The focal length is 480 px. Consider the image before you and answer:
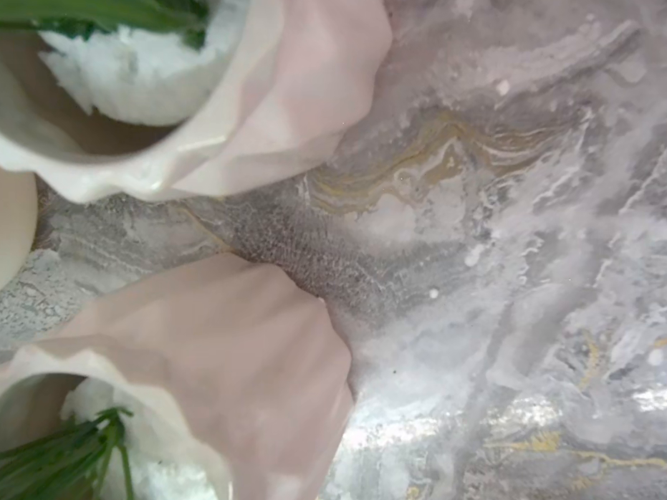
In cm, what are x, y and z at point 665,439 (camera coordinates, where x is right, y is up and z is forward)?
(10.8, -5.8, 15.0)

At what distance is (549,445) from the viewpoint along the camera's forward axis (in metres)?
0.16

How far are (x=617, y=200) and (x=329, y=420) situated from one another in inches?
4.20

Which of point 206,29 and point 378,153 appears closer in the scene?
point 206,29

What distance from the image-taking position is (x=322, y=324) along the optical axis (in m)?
0.17

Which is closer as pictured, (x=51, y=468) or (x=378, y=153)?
(x=51, y=468)

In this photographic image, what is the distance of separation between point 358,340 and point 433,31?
9.7 centimetres

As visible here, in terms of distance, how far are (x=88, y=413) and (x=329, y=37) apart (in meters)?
0.11

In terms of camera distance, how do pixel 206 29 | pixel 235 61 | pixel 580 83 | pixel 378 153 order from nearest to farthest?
pixel 235 61 < pixel 206 29 < pixel 580 83 < pixel 378 153

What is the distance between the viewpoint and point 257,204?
0.575 feet

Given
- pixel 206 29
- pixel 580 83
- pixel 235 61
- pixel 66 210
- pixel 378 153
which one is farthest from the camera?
pixel 66 210

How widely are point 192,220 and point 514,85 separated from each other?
11.9 centimetres

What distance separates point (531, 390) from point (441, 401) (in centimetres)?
3.1

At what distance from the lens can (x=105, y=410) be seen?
12.8 cm

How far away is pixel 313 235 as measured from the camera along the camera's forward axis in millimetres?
172

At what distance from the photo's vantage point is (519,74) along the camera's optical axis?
0.468 ft

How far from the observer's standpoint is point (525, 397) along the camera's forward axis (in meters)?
0.16

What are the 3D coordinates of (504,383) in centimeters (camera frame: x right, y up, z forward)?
(5.9, -4.3, 16.2)

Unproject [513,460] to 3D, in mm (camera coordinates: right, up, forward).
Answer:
(65, -71, 166)

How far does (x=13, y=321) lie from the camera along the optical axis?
0.729 feet

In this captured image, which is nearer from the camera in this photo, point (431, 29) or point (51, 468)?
point (51, 468)

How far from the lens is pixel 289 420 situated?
0.421 feet

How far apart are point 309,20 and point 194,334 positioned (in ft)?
0.24
